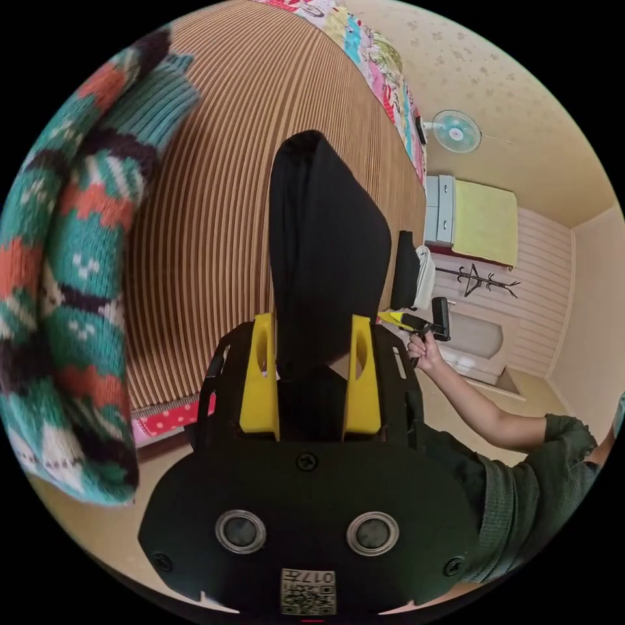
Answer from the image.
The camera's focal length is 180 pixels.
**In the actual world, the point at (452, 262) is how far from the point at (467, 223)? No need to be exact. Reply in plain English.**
I get 0.6 m.

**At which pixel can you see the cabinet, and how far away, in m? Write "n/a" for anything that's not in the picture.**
(445, 209), 1.7 m

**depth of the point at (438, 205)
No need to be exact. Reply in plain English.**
The point at (438, 205) sits about 1.8 m away.

